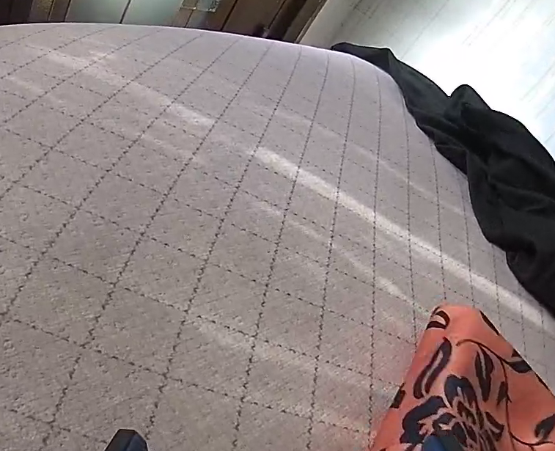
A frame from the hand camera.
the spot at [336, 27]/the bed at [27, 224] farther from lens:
spot at [336, 27]
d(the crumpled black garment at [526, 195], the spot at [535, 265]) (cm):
8.7
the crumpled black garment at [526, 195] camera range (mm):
425
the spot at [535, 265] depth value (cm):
37.8
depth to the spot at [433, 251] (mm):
350
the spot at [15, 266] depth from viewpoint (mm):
160
